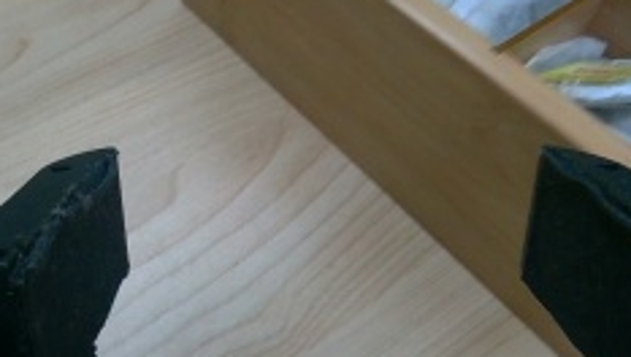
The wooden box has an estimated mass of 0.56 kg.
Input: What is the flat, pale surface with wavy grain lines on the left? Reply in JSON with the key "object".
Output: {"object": "wooden tabletop"}
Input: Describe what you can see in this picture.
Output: Between two dark gripper fingers, a wooden box with compartments holding crinkly wrapped items sits on a light wood-grain surface.
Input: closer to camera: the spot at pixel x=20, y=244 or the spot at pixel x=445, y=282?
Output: the spot at pixel x=20, y=244
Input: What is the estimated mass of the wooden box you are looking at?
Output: The wooden box's estimated mass is 0.56 kg.
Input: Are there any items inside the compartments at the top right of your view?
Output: Yes, there are.
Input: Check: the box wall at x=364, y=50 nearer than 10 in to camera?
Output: yep
